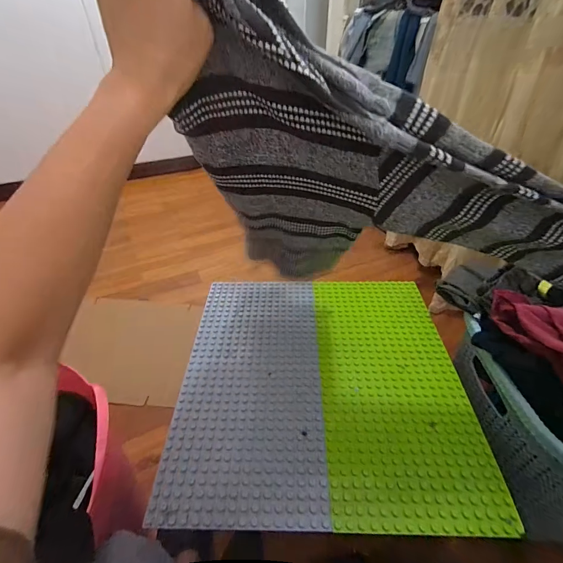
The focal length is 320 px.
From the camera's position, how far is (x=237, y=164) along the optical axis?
386 millimetres

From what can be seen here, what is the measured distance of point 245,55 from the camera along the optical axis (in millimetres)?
291

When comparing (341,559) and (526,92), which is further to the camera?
(526,92)

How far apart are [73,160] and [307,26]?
2131mm

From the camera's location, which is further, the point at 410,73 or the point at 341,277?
the point at 341,277

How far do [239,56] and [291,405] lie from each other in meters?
0.501

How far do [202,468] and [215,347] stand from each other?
228 millimetres

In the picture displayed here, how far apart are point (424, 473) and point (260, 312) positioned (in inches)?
16.65

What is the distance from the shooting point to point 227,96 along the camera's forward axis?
323mm

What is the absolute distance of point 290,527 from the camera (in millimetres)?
432

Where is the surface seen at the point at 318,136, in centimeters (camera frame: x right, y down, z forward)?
(3.9, -15.5, 34.2)

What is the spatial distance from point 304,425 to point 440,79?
3.625 ft

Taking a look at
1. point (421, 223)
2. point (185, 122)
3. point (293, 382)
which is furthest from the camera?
point (293, 382)

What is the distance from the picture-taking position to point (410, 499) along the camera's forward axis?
452 millimetres

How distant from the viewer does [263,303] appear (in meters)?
0.755

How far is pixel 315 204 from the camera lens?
44.0 centimetres

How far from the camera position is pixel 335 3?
4.581 feet

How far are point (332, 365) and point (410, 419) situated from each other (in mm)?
159

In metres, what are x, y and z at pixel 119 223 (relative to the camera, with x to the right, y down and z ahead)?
(-0.729, -0.260, 1.447)

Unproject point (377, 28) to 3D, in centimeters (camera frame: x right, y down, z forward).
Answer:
(35.8, -94.5, 120.3)

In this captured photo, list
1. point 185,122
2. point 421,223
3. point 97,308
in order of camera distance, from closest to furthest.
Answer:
point 185,122 < point 421,223 < point 97,308

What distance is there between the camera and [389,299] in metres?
0.753

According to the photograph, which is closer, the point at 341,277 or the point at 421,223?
the point at 421,223
